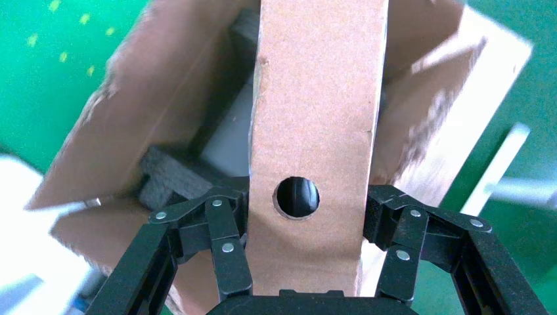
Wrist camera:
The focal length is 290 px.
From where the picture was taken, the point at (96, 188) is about 15 inches away.
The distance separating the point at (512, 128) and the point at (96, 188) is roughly 26 inches.
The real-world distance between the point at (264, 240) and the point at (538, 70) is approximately 24 inches.
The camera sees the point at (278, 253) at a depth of 5 inches.
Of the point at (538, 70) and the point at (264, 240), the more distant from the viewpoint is the point at (538, 70).
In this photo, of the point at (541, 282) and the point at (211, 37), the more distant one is the point at (541, 282).
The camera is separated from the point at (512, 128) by 19 inches.
